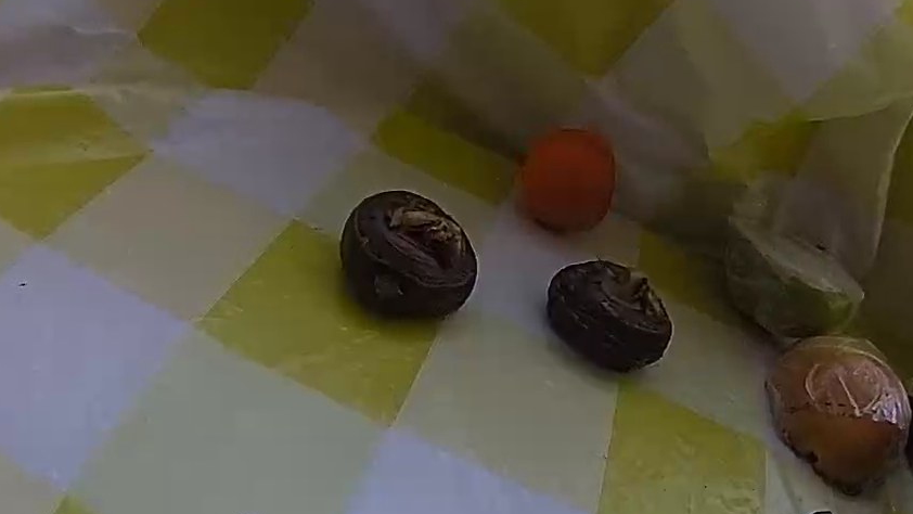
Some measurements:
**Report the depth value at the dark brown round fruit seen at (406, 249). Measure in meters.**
~0.180 meters

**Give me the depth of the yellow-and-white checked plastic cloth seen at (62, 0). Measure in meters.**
~0.186 meters

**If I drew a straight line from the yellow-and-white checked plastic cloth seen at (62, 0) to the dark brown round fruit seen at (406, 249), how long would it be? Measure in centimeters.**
~18.6 centimeters

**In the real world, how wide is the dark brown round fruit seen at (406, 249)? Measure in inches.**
~1.5 inches

